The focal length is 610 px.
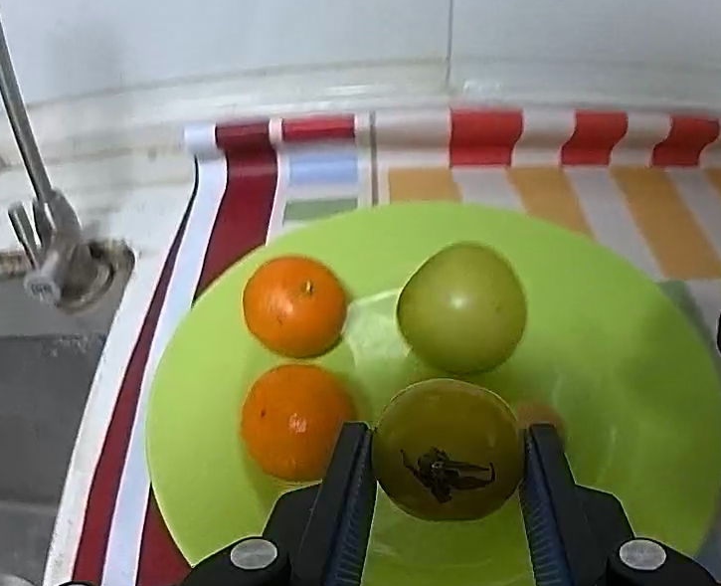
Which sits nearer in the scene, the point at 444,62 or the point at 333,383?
the point at 333,383

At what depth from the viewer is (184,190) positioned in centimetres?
36.7

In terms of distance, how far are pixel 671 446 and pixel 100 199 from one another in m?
0.349

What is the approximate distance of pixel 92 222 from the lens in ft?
1.157

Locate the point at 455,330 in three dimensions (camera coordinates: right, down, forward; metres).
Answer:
(0.035, 0.014, 0.220)

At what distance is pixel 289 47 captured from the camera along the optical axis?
1.095ft

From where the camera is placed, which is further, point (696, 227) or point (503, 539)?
point (696, 227)

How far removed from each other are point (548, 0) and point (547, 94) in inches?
2.34

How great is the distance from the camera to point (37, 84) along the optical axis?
1.116 feet

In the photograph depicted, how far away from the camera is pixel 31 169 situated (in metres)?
0.274

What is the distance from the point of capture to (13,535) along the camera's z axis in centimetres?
21.4

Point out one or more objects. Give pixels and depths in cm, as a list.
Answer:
- small olive-green fruit (447,451): 10.8 cm
- lime green plate (614,406): 22.0 cm
- green fruit (461,308): 21.9 cm

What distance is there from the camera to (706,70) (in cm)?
33.3

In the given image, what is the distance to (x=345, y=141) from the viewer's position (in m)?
0.351

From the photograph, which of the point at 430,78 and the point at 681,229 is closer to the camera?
the point at 681,229

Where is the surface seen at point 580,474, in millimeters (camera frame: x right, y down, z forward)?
(78, 66, 204)

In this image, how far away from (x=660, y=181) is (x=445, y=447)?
31.0cm

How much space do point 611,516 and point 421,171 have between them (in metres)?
0.298
